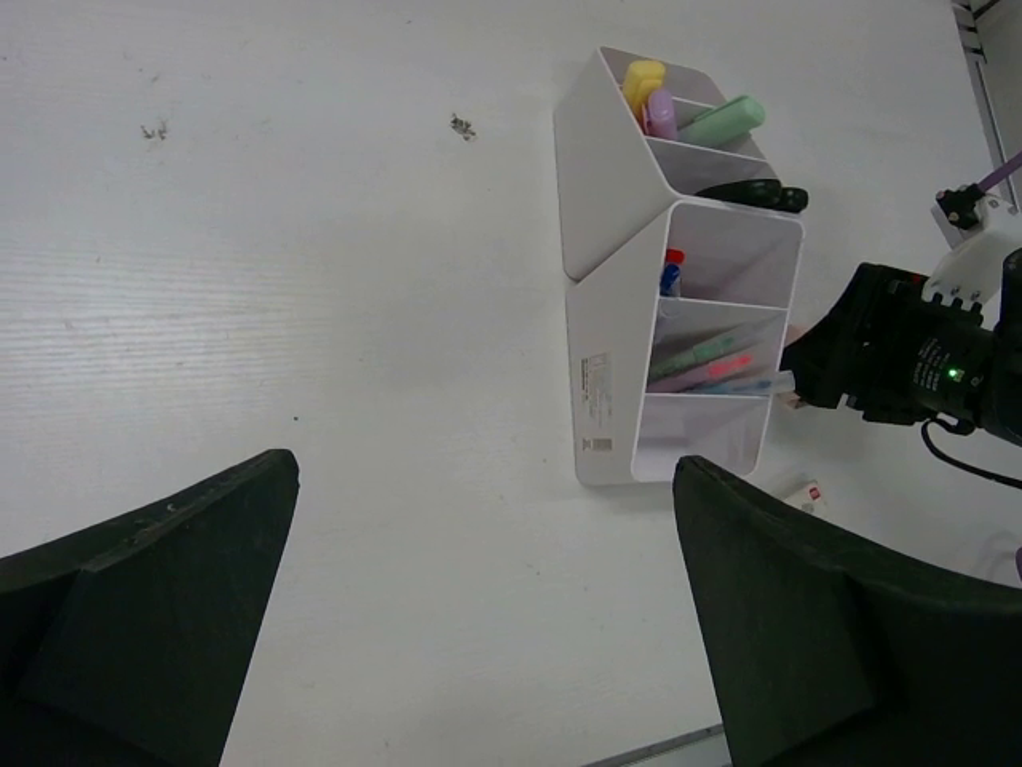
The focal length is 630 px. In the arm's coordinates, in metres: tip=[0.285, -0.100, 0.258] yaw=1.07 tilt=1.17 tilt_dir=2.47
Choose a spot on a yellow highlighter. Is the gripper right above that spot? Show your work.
Yellow highlighter: at (644, 75)
Where the gripper would land: (343, 516)
Error right in the image: about 0.140 m
Error up in the image: about 0.254 m
Image right, in the arm's axes = (cos(yaw), sin(yaw)) = (cos(1.07), sin(1.07)) = (0.480, 0.877)
Image up, in the arm's axes = (-sin(yaw), cos(yaw)) = (-0.877, 0.480)
Move = error right * image right + error up * image up = 0.140 * (0.480, 0.877) + 0.254 * (-0.877, 0.480) = (-0.156, 0.245) m
New position = tip + move = (0.285, -0.100) + (-0.156, 0.245) = (0.129, 0.145) m
Length of the move = sqrt((-0.156)^2 + 0.245^2) = 0.290 m
Lined up (within 0.02 m)? 0.290 >= 0.02, so no
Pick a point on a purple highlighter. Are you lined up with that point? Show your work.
Purple highlighter: at (661, 120)
Where the gripper would land: (343, 516)
Error right in the image: about 0.149 m
Error up in the image: about 0.225 m
Image right, in the arm's axes = (cos(yaw), sin(yaw)) = (cos(1.07), sin(1.07)) = (0.480, 0.877)
Image up, in the arm's axes = (-sin(yaw), cos(yaw)) = (-0.877, 0.480)
Move = error right * image right + error up * image up = 0.149 * (0.480, 0.877) + 0.225 * (-0.877, 0.480) = (-0.126, 0.239) m
New position = tip + move = (0.285, -0.100) + (-0.126, 0.239) = (0.159, 0.139) m
Length of the move = sqrt((-0.126)^2 + 0.239^2) = 0.270 m
Lined up (within 0.02 m)? 0.270 >= 0.02, so no
